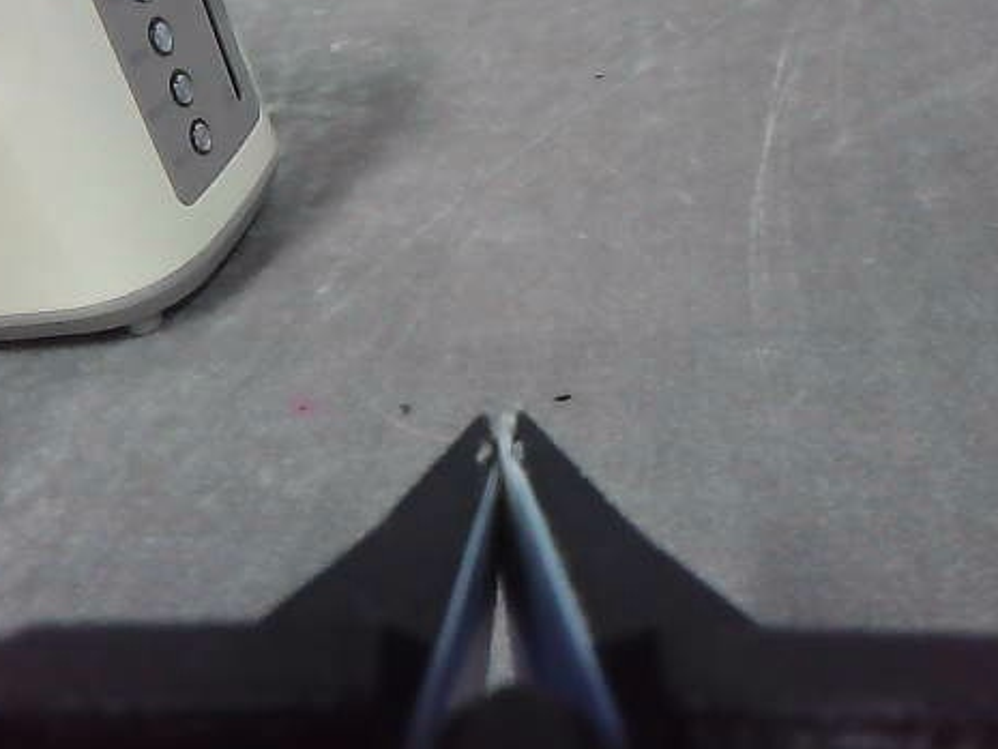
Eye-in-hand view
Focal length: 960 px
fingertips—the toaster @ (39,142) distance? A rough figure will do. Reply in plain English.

Distance from the claw tips to the toaster @ (39,142) is estimated at 266 mm.

